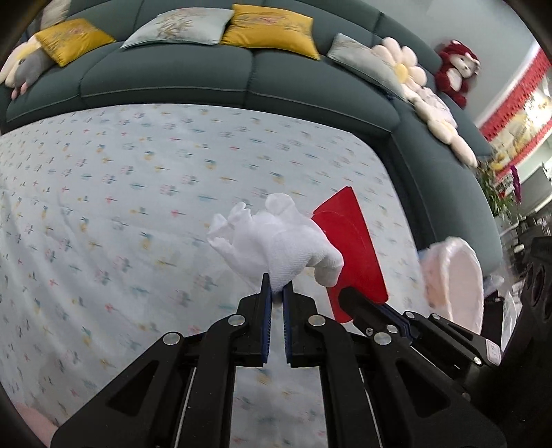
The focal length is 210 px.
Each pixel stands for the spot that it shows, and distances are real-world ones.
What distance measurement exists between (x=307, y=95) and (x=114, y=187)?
27.94 inches

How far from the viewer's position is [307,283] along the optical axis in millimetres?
239

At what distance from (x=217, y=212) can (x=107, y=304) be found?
6.73 inches

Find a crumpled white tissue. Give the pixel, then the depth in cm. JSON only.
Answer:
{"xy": [276, 241], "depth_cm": 11.7}

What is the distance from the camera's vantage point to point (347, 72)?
2.491 feet

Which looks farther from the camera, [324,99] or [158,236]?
[324,99]

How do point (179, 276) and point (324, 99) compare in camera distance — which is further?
point (324, 99)

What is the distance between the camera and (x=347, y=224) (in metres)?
0.161

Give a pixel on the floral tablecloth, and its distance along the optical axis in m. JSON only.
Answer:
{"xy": [121, 207], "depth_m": 0.211}

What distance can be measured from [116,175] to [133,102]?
579 millimetres

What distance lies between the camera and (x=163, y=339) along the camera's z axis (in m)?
0.062

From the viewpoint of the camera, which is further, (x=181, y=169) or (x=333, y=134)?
(x=333, y=134)

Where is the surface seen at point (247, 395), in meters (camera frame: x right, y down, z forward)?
(-0.029, 0.172, 0.161)

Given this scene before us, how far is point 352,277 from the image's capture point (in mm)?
148

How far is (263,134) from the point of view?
13.36 inches

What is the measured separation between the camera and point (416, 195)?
0.701 meters

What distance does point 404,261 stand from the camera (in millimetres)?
302

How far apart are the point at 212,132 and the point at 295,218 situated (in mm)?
254

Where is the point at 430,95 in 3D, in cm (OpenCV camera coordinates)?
(108.6, -91.1, 100.4)
